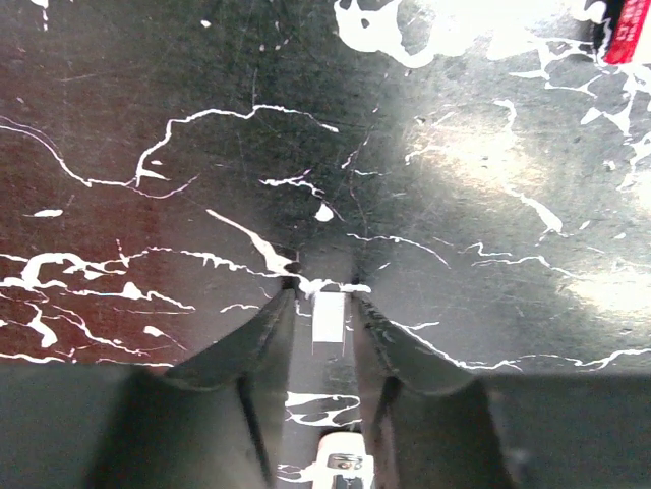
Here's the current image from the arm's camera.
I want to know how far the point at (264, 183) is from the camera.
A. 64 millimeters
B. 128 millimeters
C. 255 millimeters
B. 128 millimeters
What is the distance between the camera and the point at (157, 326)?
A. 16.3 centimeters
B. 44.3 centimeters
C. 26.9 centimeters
A. 16.3 centimeters
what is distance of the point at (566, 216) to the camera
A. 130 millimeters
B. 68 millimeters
A. 130 millimeters
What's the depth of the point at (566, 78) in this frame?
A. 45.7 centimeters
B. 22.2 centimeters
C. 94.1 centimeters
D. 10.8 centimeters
D. 10.8 centimeters
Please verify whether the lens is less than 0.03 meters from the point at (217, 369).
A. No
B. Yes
A. No
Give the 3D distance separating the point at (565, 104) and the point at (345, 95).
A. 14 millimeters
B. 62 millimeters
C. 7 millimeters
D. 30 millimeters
B. 62 millimeters
